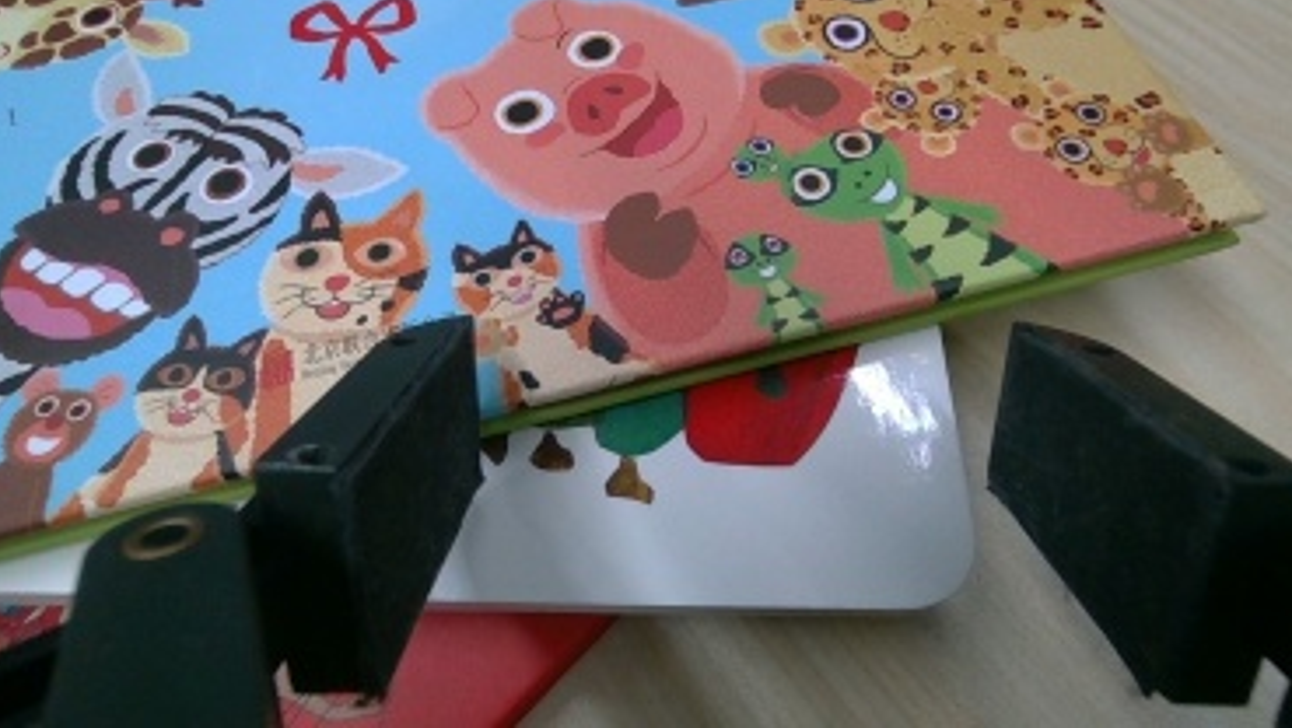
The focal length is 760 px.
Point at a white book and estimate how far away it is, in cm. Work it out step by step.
Position in the image: (796, 502)
Edges: (667, 394), (717, 609)
Span in the image = √((717 − 667)² + (609 − 394)²) = 221 px
Actual span ≈ 2.8 cm
Depth = focal length × actual span / span in the image = 760 × 2.8 / 221 = 9.6 cm
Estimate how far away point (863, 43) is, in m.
0.123
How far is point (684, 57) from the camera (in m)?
0.124
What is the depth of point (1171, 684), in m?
0.064
